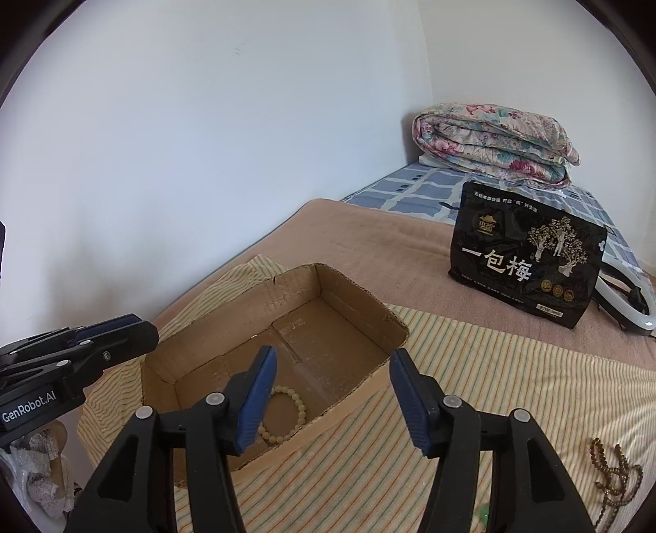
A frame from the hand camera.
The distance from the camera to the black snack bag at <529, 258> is 0.266 meters.
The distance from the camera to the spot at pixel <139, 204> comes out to 0.316 meters.
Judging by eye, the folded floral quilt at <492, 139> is 0.727 meters from the camera.
